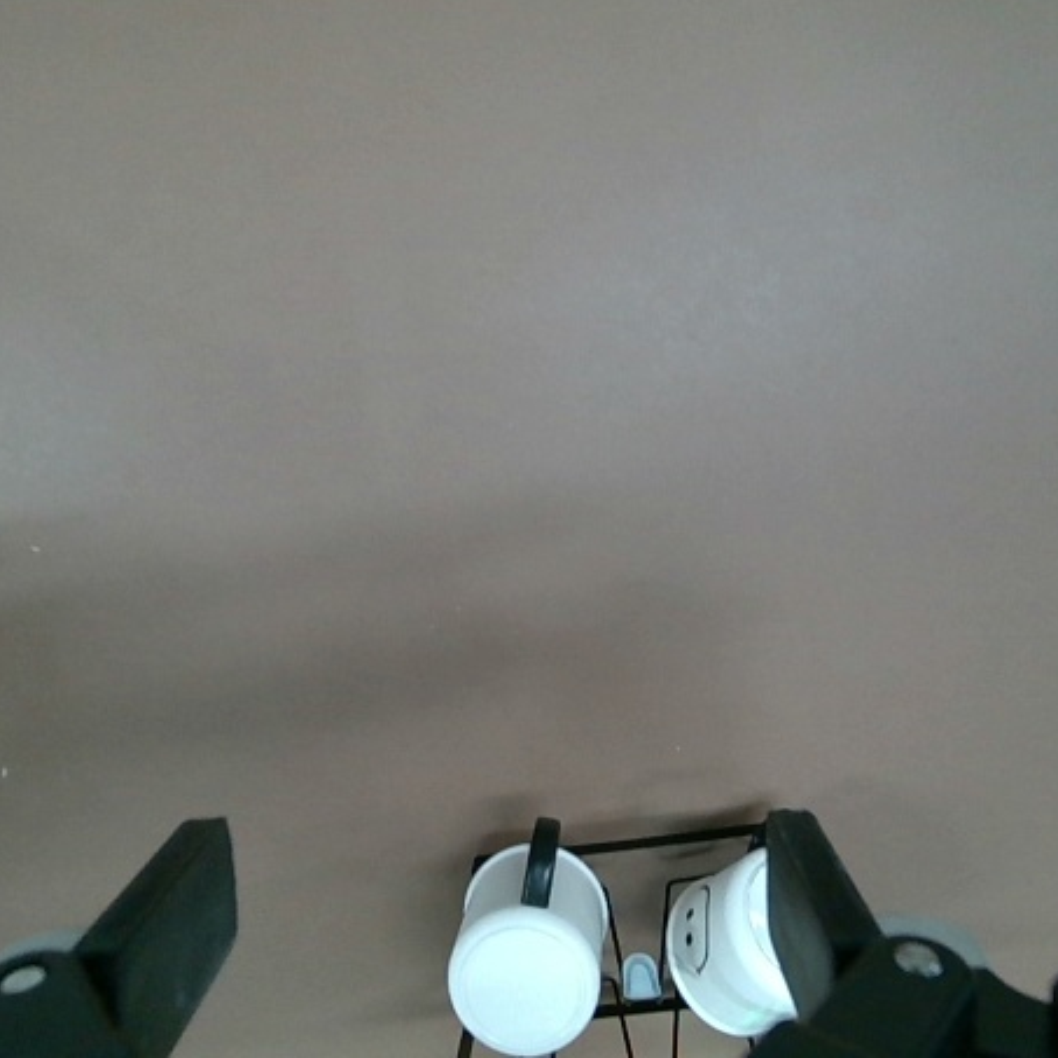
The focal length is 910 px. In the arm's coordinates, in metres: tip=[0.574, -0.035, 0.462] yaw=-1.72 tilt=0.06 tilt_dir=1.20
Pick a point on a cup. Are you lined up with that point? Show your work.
Cup: at (526, 954)
Spot straight below the gripper: (577, 518)
Gap right in the picture ≈ -0.025 m
Gap up in the picture ≈ -0.227 m
Picture right, in the arm's axes = (cos(yaw), sin(yaw)) = (cos(-1.72), sin(-1.72)) = (-0.149, -0.989)
Picture up, in the arm's axes = (-sin(yaw), cos(yaw)) = (0.989, -0.149)
Move = gap right · picture right + gap up · picture up = -0.025 · (-0.149, -0.989) + (-0.227) · (0.989, -0.149) = (-0.221, 0.059) m
Target = tip + move = (0.574, -0.035) + (-0.221, 0.059) = (0.353, 0.024) m
Length of the move = √((-0.221)² + 0.059²) = 0.229 m
Lined up (within 0.02 m)? 0.229 ≥ 0.02, so no
